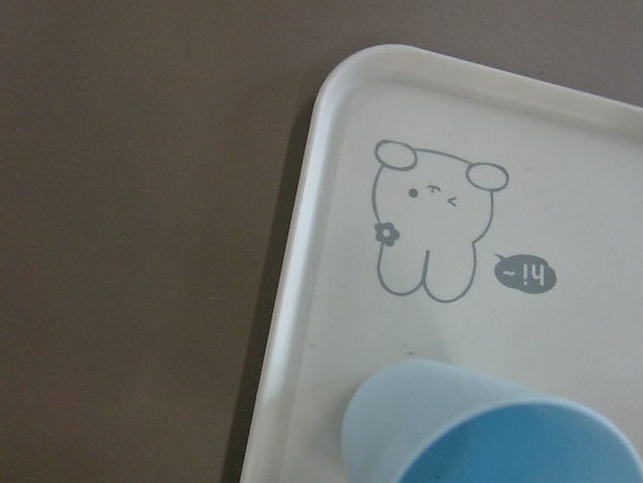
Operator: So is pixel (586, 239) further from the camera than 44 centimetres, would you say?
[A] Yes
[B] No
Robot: [B] No
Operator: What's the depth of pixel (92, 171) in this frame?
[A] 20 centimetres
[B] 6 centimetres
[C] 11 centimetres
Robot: [A] 20 centimetres
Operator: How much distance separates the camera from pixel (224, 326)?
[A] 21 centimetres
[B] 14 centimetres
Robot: [A] 21 centimetres
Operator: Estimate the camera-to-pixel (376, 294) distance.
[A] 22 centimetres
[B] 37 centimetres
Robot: [A] 22 centimetres
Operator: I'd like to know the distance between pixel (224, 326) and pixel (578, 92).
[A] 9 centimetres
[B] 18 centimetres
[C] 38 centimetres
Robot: [B] 18 centimetres
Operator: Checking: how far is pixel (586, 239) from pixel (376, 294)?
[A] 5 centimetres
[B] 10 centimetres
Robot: [B] 10 centimetres
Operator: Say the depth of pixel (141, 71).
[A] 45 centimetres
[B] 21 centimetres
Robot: [B] 21 centimetres
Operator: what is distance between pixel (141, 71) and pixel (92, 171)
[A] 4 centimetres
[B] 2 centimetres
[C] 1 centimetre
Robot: [A] 4 centimetres
